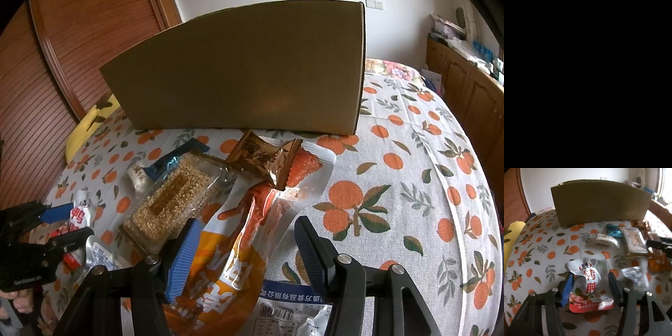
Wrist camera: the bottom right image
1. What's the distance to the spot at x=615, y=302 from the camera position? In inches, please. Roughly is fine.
3 in, roughly.
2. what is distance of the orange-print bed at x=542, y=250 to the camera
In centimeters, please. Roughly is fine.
Depth: 17 cm.
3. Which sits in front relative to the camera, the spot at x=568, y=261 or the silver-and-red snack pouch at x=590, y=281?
It's the silver-and-red snack pouch at x=590, y=281.
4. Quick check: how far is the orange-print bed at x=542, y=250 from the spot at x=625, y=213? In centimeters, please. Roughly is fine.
That's roughly 26 cm.
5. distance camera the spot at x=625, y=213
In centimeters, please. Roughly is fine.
Close to 21 cm.
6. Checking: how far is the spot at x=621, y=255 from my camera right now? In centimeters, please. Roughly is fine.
Looks like 15 cm.
